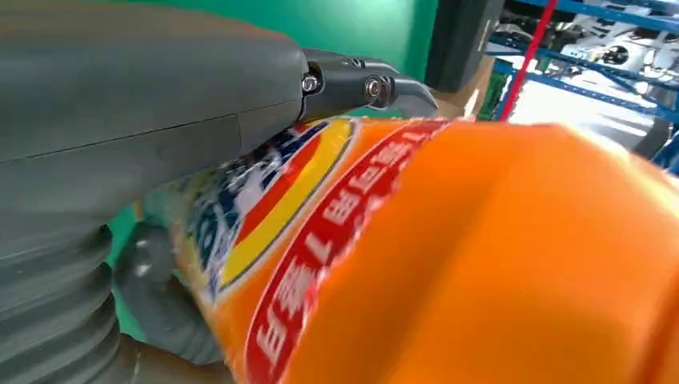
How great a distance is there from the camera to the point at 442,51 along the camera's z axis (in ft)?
2.738

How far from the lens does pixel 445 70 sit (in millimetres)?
858

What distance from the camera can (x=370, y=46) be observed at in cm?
60.0

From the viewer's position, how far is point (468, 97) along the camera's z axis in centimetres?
98.9

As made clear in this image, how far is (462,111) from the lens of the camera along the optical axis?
99.5 cm
